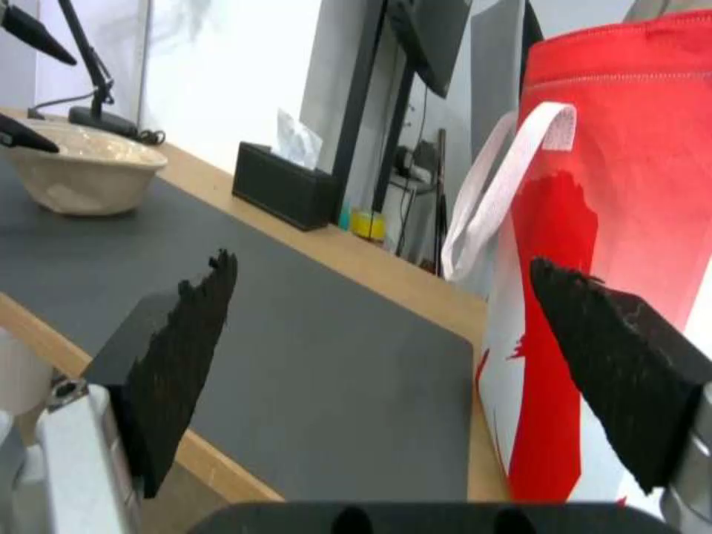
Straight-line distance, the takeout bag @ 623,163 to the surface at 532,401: 14.4 cm.
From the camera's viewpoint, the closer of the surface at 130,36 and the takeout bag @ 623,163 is the takeout bag @ 623,163.
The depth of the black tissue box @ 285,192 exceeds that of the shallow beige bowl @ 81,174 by 37.9 cm.
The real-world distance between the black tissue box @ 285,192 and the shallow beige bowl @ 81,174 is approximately 42.9 cm.
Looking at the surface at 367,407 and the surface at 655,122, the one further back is the surface at 367,407.
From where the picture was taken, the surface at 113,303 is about 37.8 cm away.
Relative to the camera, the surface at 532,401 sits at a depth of 27.9 cm.
